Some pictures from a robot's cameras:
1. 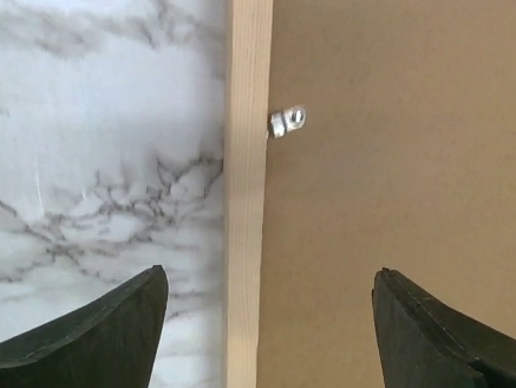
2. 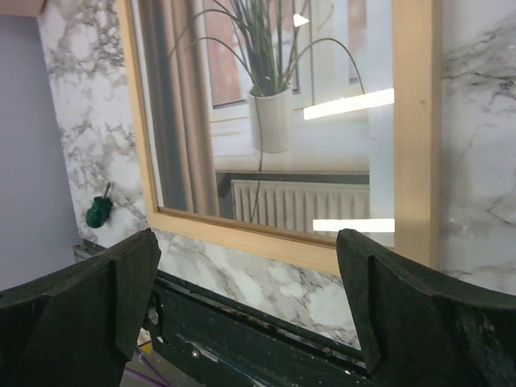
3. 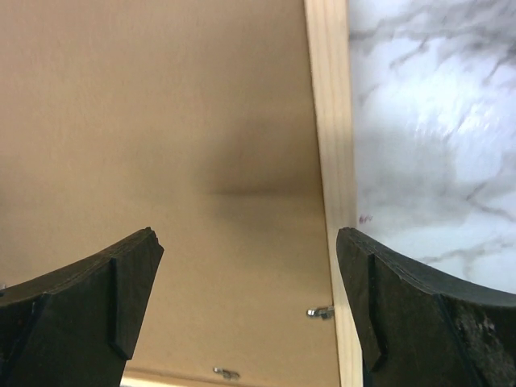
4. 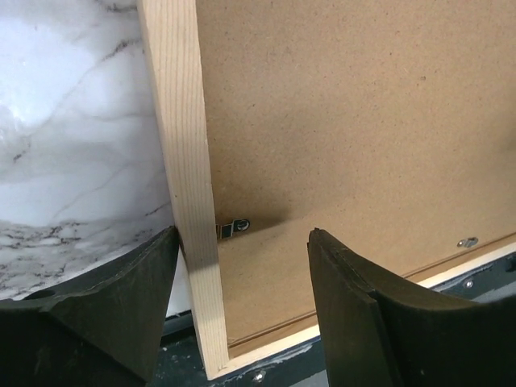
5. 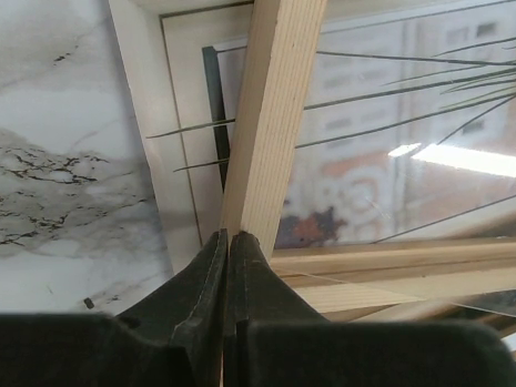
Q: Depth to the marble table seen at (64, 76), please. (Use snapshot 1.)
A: approximately 7.1 inches
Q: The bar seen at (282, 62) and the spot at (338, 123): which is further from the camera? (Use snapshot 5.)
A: the spot at (338, 123)
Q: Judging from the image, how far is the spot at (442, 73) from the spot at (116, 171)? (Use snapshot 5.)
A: approximately 5.3 inches
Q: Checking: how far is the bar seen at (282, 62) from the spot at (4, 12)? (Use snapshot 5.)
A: approximately 3.2 inches
